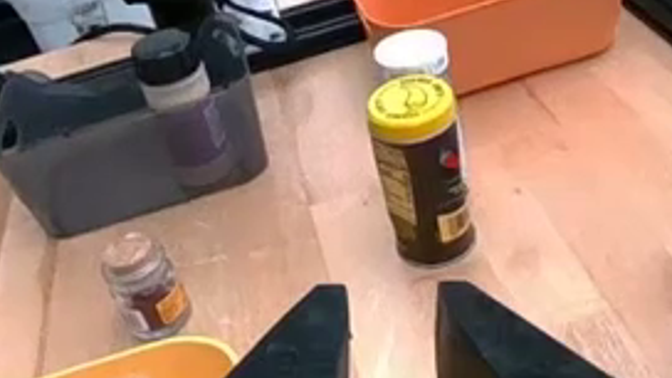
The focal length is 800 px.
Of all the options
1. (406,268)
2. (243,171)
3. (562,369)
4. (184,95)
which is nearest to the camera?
(562,369)

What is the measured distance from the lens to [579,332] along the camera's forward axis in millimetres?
425

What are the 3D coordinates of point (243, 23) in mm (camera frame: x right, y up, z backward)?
(-84, 149, -715)

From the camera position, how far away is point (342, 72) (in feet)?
2.276

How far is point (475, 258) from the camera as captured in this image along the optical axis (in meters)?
0.484

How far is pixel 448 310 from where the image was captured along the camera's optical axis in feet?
0.320

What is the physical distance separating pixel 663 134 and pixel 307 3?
362 mm

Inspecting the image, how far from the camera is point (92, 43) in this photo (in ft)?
2.843

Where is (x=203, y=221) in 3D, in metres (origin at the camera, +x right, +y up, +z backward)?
(-0.095, -0.023, -0.571)

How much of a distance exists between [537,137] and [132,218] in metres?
0.300

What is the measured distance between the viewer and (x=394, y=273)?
0.490 metres

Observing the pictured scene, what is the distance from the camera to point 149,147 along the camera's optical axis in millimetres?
559

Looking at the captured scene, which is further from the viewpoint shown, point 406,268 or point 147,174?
point 147,174

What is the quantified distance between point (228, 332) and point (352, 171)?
15.8cm

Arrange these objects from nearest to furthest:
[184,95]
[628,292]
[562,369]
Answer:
[562,369] → [628,292] → [184,95]

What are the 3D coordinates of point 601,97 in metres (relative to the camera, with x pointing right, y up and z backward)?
(0.192, 0.067, -0.583)

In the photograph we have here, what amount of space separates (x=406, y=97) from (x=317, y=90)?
0.827ft

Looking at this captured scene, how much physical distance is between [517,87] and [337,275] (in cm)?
22.3

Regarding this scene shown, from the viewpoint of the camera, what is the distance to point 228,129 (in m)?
0.570

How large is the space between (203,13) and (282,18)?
0.283 feet

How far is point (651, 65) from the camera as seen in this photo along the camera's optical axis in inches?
23.59

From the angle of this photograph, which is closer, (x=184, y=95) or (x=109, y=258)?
(x=109, y=258)

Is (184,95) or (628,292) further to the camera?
(184,95)
